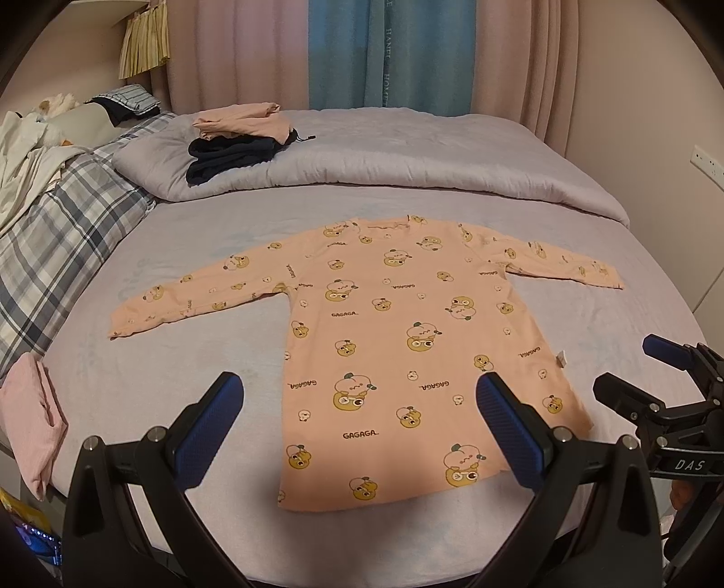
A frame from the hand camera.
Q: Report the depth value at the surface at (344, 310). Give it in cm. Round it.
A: 37
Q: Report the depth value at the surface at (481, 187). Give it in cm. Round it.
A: 62
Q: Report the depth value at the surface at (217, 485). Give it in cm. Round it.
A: 20
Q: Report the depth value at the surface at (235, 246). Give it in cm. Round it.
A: 49
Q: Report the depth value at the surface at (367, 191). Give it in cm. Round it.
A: 64
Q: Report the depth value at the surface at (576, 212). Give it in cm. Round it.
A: 64
